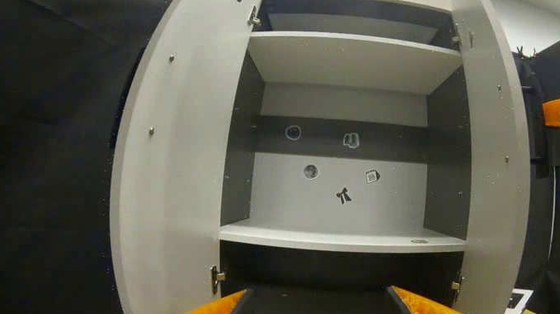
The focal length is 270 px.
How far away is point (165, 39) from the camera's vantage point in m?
0.23

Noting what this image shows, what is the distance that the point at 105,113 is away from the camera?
0.84 meters

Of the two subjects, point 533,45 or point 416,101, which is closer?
point 416,101

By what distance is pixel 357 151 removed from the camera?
0.68 meters

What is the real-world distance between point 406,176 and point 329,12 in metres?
0.53

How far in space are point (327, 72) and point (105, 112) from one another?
80.1cm

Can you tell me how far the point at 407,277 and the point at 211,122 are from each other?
64.5cm

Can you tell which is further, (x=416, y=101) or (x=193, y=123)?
(x=416, y=101)

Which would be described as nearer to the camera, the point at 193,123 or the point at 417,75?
the point at 193,123

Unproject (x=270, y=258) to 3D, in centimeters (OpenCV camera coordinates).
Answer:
(-3.4, 29.5, 65.4)

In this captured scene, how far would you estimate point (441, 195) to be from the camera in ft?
1.74

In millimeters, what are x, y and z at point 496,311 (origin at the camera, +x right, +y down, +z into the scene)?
(299, 253, 225)

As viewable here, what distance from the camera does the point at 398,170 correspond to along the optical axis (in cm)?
65.5

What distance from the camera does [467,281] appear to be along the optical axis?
330mm

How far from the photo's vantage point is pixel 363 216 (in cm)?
66.1

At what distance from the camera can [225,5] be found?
0.36 m

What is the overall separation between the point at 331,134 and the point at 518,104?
473 millimetres
